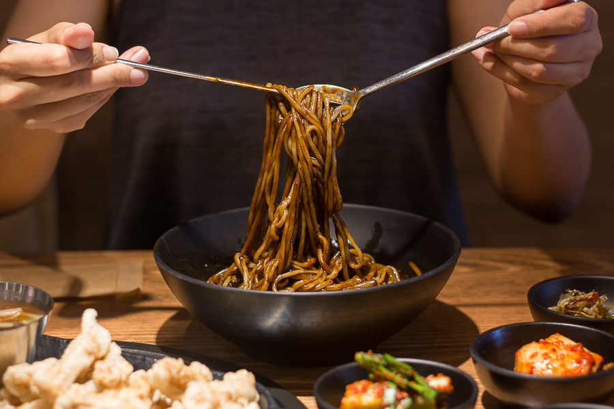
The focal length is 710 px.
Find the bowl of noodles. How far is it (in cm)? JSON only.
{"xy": [306, 251], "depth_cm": 55.2}
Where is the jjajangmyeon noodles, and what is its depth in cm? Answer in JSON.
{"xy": [301, 206], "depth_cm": 54.5}
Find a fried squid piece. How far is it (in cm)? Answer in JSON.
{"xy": [74, 358], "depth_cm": 38.3}
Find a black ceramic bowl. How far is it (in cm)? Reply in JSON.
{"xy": [309, 311], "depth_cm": 41.4}
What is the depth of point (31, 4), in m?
0.711
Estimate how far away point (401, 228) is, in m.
0.567
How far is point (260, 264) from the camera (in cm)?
53.3
